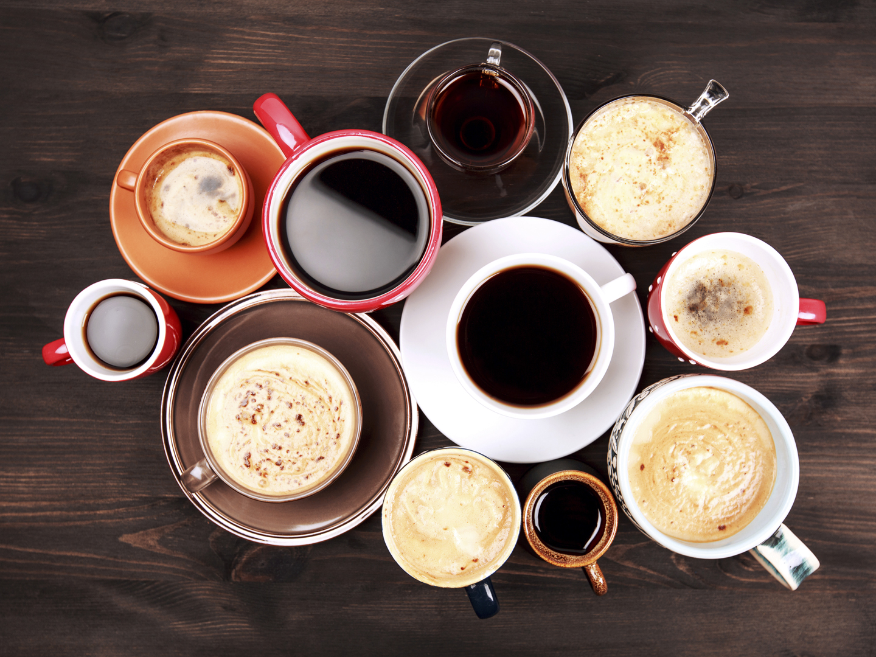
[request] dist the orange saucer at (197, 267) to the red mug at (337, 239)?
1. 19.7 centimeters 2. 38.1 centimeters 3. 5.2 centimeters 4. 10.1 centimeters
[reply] 4
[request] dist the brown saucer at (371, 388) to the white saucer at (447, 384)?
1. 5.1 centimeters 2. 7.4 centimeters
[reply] 1
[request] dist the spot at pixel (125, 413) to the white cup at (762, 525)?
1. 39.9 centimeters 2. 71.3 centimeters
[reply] 1
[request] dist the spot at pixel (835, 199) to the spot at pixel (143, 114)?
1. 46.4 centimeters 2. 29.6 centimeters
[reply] 1
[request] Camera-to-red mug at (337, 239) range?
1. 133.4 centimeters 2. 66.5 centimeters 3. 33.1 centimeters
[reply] 3
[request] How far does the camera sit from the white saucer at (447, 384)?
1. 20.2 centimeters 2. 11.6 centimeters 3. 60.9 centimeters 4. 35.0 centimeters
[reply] 4
